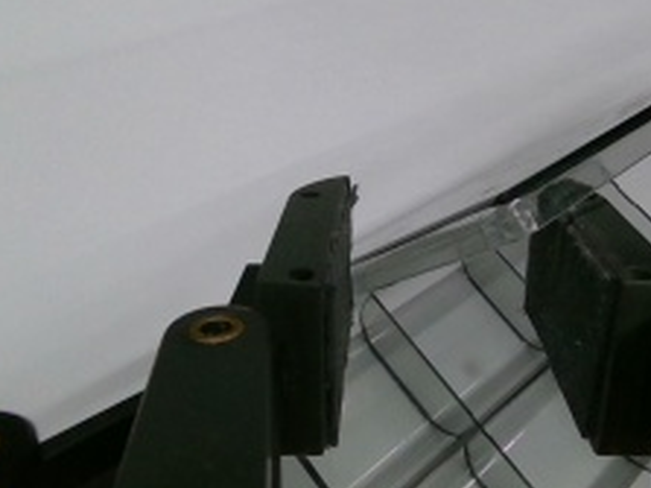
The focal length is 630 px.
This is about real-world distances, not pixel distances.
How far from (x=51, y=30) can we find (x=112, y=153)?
0.076 m

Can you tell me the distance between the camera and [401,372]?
239 mm

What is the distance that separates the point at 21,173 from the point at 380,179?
147 millimetres

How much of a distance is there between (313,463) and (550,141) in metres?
0.223

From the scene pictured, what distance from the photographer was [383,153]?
1.000 feet

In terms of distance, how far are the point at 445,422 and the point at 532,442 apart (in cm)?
3.6

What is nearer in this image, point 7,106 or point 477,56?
point 7,106

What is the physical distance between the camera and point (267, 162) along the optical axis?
284 mm

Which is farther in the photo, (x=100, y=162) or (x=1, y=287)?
(x=100, y=162)

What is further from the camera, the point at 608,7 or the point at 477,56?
the point at 608,7

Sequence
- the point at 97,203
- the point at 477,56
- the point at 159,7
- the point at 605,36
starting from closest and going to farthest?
the point at 97,203 → the point at 159,7 → the point at 477,56 → the point at 605,36

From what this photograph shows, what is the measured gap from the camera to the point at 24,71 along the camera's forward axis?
0.281m

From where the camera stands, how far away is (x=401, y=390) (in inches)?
9.24

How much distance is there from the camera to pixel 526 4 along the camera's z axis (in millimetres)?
417

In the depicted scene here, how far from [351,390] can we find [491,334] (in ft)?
0.220

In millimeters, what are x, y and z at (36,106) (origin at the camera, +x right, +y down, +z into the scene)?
(-117, -56, 271)

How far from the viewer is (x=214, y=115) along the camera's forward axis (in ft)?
0.959

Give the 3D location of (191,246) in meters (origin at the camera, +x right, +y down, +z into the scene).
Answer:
(-0.051, 0.001, 0.251)

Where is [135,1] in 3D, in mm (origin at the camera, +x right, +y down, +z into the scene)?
(-93, -120, 323)

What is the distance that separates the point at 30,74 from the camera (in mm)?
280

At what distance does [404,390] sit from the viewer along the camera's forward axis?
0.771ft

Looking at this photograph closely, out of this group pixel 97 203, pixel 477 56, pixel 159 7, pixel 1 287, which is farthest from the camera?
pixel 477 56
